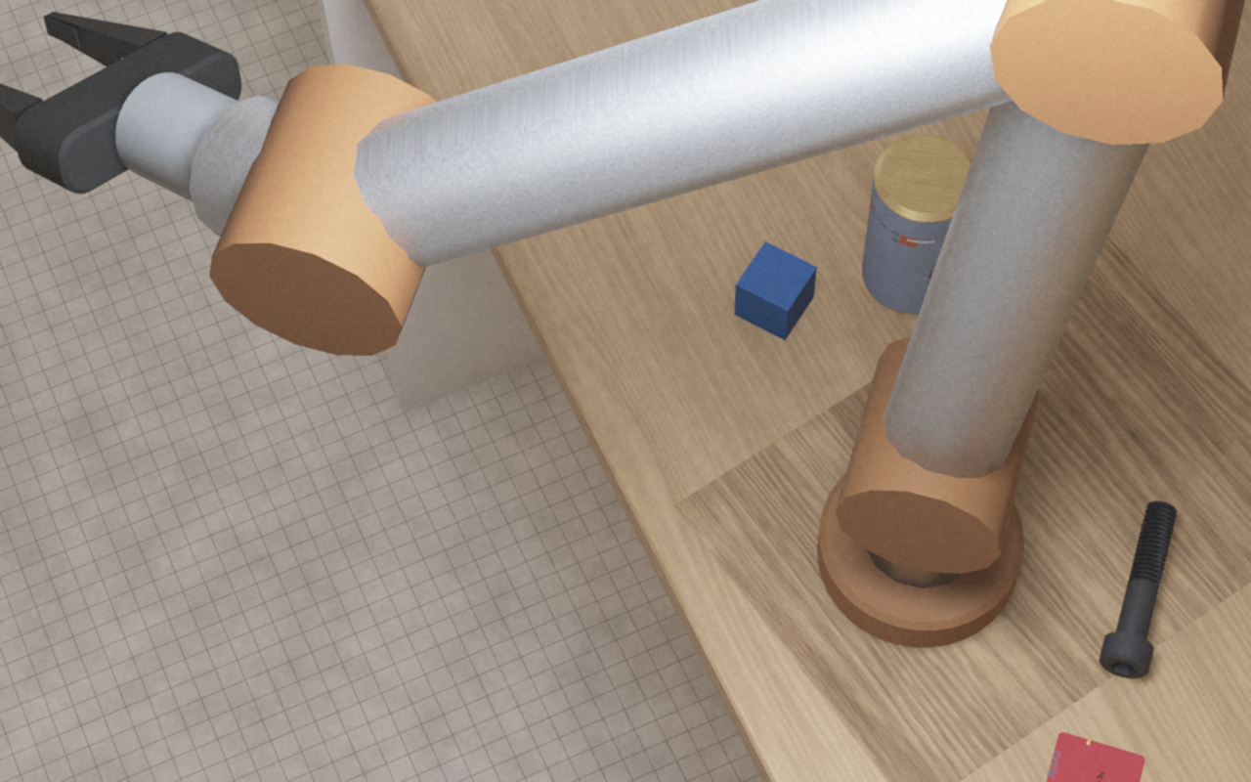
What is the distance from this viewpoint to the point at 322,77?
3.988ft

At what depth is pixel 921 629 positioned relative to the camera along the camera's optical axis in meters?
1.545

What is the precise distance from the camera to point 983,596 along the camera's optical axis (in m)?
1.551

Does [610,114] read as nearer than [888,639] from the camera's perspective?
Yes

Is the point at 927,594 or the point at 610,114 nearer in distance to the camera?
the point at 610,114

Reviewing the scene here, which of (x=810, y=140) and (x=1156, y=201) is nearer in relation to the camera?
(x=810, y=140)

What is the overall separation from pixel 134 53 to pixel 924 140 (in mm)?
527

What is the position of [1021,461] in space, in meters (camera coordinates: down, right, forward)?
(0.041, 0.230, 1.470)

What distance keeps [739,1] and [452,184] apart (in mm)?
697

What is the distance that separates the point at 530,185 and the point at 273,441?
1.453 meters

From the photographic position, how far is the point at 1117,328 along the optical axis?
1681 mm

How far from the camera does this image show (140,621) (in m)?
2.470

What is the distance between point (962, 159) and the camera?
1.601 meters

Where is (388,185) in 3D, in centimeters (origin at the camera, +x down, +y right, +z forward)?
(-9.6, -11.0, 117.6)

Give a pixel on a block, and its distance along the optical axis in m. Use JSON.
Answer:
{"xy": [775, 290], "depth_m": 1.653}

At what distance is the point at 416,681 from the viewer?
2.435 meters

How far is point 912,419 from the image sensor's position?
4.563 feet

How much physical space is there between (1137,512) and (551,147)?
62.5 cm
